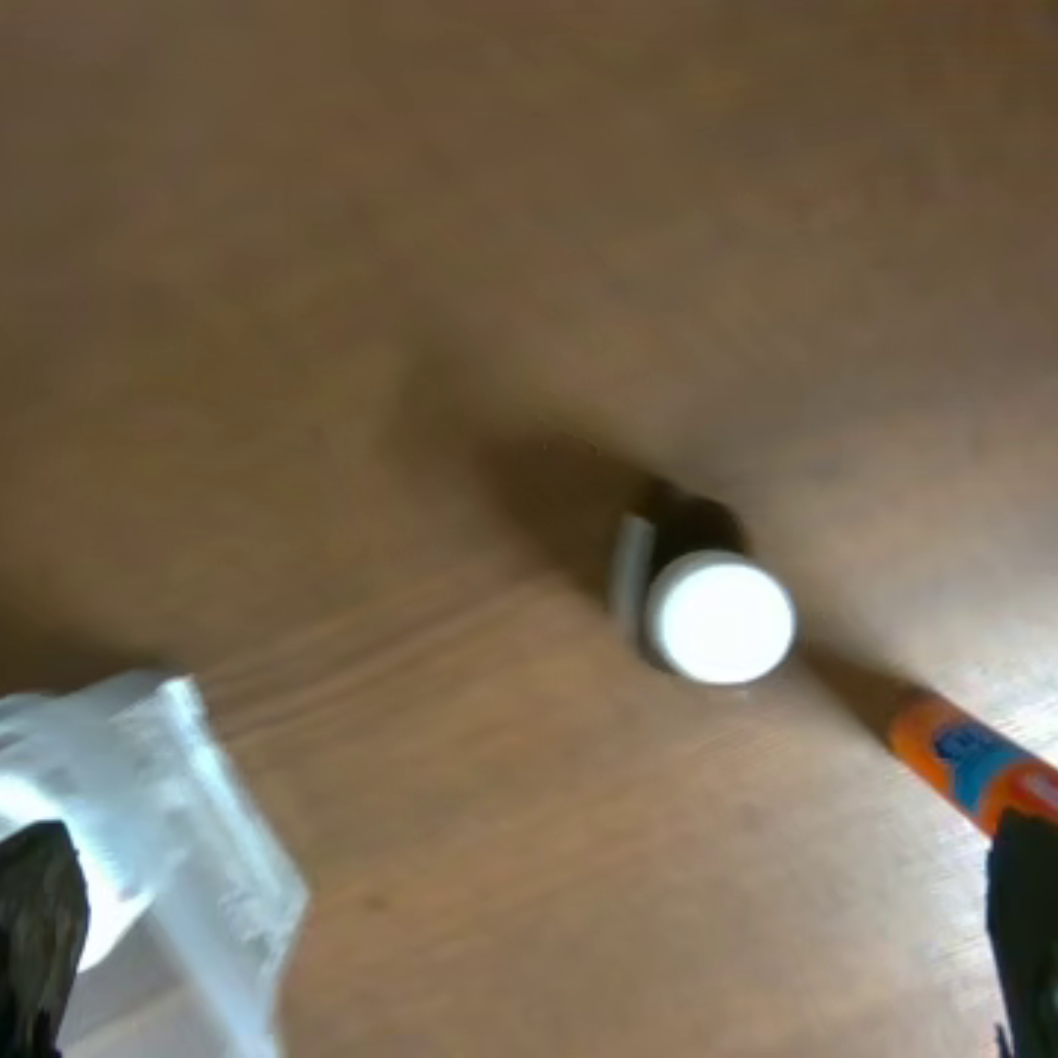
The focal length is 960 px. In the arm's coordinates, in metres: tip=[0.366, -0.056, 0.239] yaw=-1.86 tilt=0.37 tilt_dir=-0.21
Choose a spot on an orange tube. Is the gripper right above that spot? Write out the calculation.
Orange tube: pixel (974, 765)
Spot straight below the gripper: (523, 586)
Gap right in the picture ≈ 0.135 m
Gap up in the picture ≈ -0.046 m
Picture right, in the arm's axes = (cos(yaw), sin(yaw)) = (cos(-1.86), sin(-1.86)) = (-0.285, -0.958)
Picture up, in the arm's axes = (-sin(yaw), cos(yaw)) = (0.958, -0.285)
Move = gap right × picture right + gap up × picture up = 0.135 × (-0.285, -0.958) + (-0.046) × (0.958, -0.285) = (-0.083, -0.116) m
Goal = tip + move = (0.366, -0.056) + (-0.083, -0.116) = (0.283, -0.172) m
Length of the move = √((-0.083)² + (-0.116)²) = 0.143 m
Lined up (within 0.02 m)? 0.143 ≥ 0.02, so no
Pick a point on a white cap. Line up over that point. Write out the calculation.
White cap: pixel (721, 606)
Spot straight below the gripper: (523, 586)
Gap right in the picture ≈ 0.049 m
Gap up in the picture ≈ 0.008 m (as if seen from straight overhead; perspective puts the point's pixel below the landing spot)
Picture right, in the arm's axes = (cos(yaw), sin(yaw)) = (cos(-1.86), sin(-1.86)) = (-0.285, -0.958)
Picture up, in the arm's axes = (-sin(yaw), cos(yaw)) = (0.958, -0.285)
Move = gap right × picture right + gap up × picture up = 0.049 × (-0.285, -0.958) + 0.008 × (0.958, -0.285) = (-0.006, -0.049) m
Goal = tip + move = (0.366, -0.056) + (-0.006, -0.049) = (0.360, -0.105) m
Length of the move = √((-0.006)² + (-0.049)²) = 0.049 m
Already lined up (within 0.02 m)? 0.049 ≥ 0.02, so no
